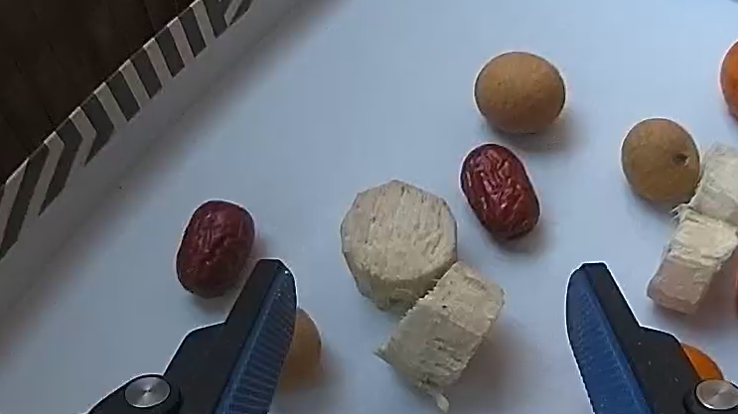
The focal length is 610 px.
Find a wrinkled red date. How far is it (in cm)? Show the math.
Position in the image: (494, 179)
Endpoints: (479, 146), (518, 236)
Span in pixels = sqrt((518 - 479)^2 + (236 - 146)^2) = 98 px
Real span: about 2.8 cm
Depth = focal length * real span / span in pixels = 610 * 2.8 / 98 = 17.4 cm
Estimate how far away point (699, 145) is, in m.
0.20
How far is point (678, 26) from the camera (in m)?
0.23
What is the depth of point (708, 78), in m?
0.22
